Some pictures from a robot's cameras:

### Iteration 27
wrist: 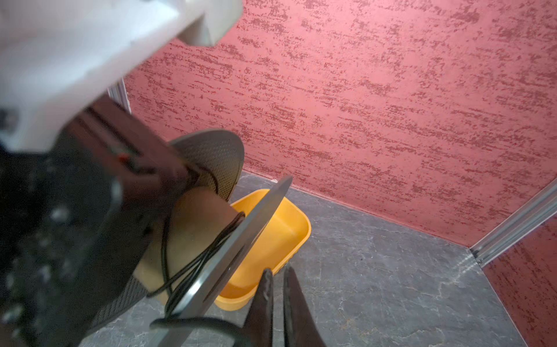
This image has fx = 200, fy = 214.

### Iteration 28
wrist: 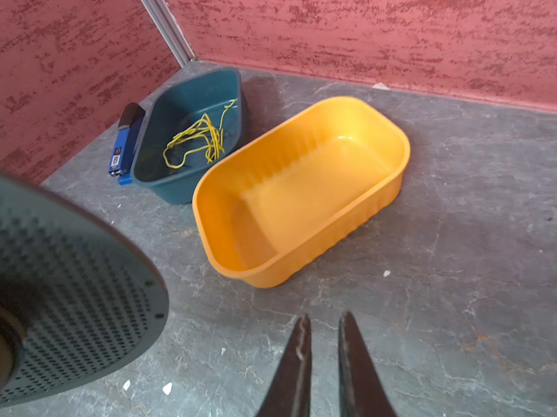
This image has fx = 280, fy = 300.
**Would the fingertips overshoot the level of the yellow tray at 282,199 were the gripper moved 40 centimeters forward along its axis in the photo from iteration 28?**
yes

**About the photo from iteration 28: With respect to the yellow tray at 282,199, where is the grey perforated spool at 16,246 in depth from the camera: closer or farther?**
closer

